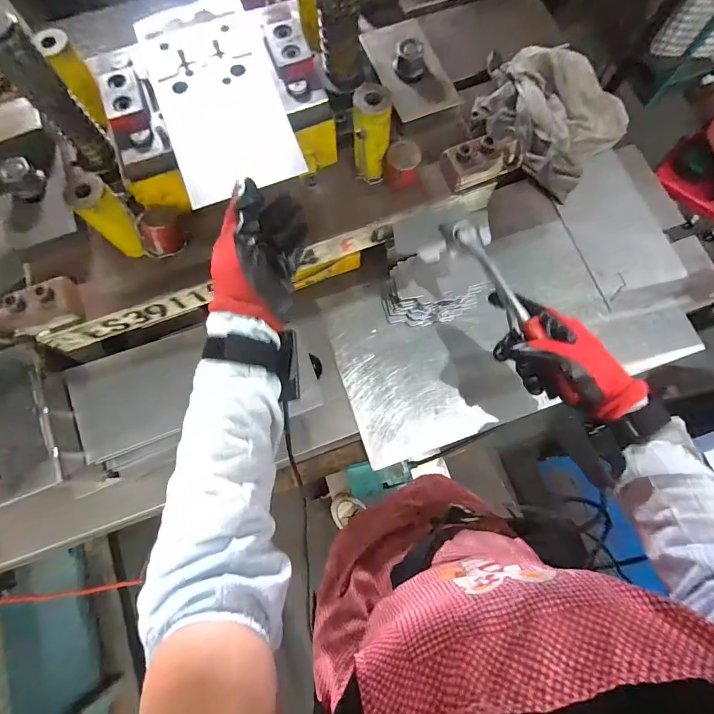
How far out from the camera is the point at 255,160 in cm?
40.7

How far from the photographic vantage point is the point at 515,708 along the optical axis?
0.17 m

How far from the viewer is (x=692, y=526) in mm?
329

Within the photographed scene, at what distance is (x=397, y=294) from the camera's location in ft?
1.77

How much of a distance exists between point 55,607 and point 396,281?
1.30 m

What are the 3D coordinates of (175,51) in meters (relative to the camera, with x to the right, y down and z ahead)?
(-0.200, -0.336, 0.436)

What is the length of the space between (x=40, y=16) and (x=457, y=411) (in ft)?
6.26

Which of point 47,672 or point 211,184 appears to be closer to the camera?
point 211,184

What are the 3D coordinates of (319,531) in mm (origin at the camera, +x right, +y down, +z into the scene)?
(-118, 555, 1257)

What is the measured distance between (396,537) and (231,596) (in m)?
0.27

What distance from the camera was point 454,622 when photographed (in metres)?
0.22

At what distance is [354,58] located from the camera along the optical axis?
45.8 centimetres

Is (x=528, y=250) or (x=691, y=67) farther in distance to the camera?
(x=691, y=67)

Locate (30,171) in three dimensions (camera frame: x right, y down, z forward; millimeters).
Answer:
(-375, -213, 454)

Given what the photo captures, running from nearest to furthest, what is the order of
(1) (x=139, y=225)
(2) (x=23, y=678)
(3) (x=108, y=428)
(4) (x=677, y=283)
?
1. (1) (x=139, y=225)
2. (3) (x=108, y=428)
3. (4) (x=677, y=283)
4. (2) (x=23, y=678)

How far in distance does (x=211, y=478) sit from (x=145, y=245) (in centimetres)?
30.3

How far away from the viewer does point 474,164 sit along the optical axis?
453mm

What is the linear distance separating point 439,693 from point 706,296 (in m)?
0.68

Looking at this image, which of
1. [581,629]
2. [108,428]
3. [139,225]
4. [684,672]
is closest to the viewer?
[684,672]

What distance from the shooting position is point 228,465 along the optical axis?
30.1cm

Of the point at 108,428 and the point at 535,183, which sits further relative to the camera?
the point at 535,183

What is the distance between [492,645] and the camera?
0.661 ft

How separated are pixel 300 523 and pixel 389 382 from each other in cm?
86.8
